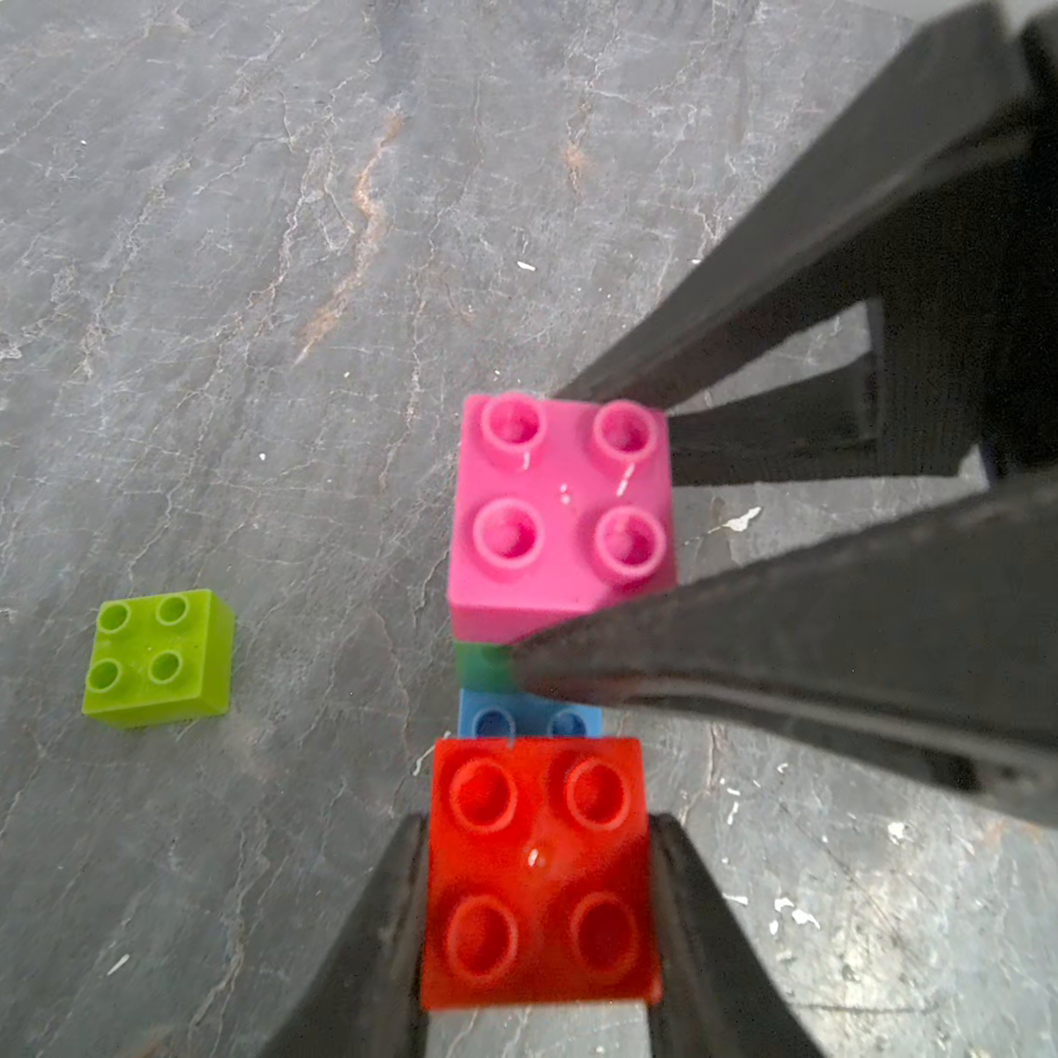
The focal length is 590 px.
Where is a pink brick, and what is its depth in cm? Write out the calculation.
Pixel: (561, 503)
Edge pixels: (561, 400), (561, 622)
Size in the image = 622 - 400 = 222 px
Actual size: about 3.2 cm
Depth = focal length * actual size / size in the image = 590 * 3.2 / 222 = 8.5 cm
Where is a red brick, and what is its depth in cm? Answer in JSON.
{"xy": [536, 879], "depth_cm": 8.2}
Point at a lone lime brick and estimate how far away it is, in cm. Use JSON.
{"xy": [155, 659], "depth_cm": 16.7}
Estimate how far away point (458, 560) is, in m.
0.081
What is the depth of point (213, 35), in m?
0.356
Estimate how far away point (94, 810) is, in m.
0.170
